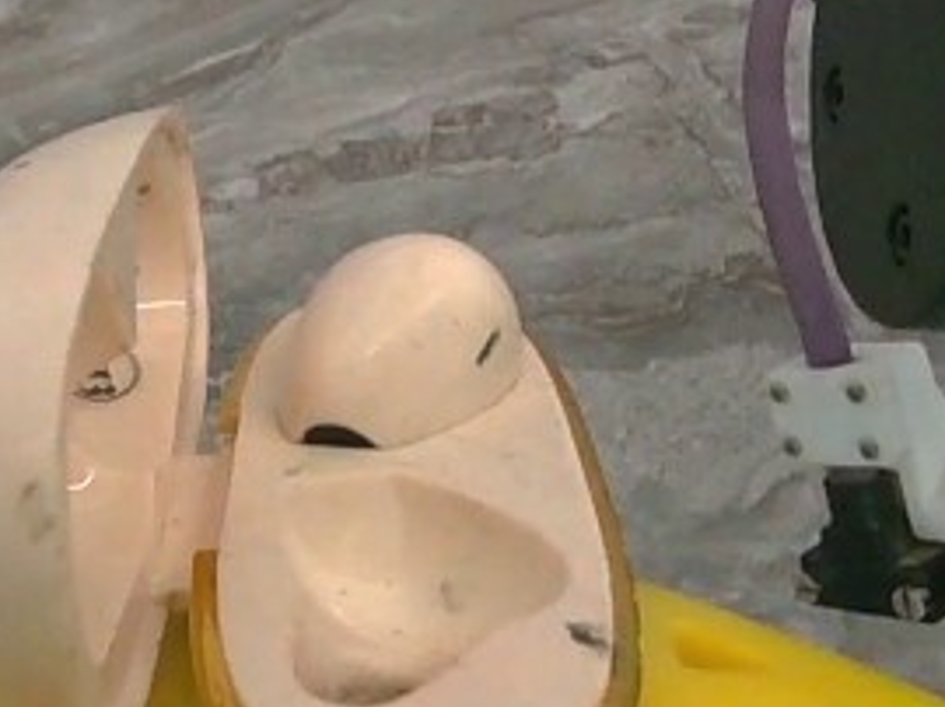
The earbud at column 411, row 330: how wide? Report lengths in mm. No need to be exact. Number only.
15
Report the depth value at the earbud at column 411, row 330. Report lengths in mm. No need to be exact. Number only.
84
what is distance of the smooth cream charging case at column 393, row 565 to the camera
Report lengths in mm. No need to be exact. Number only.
73
